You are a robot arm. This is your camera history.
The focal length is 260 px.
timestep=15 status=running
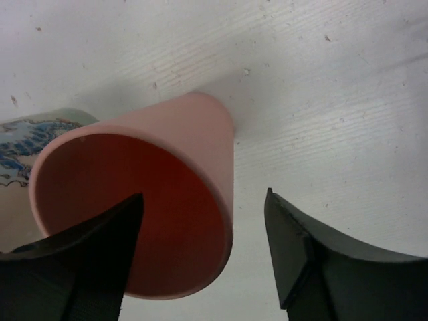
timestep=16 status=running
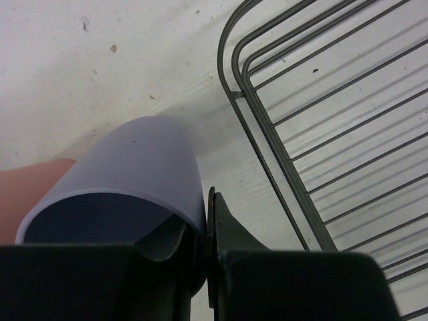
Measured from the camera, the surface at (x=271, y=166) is 22.1 cm away.
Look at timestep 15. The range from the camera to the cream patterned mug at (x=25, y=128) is 16.4 cm.
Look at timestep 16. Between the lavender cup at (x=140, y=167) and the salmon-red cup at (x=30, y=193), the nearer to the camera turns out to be the lavender cup.
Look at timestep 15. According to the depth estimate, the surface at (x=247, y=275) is 28.1 cm from the camera.
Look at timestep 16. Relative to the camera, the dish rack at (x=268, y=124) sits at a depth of 21.1 cm.
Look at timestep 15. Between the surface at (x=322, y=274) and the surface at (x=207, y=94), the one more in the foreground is the surface at (x=322, y=274).
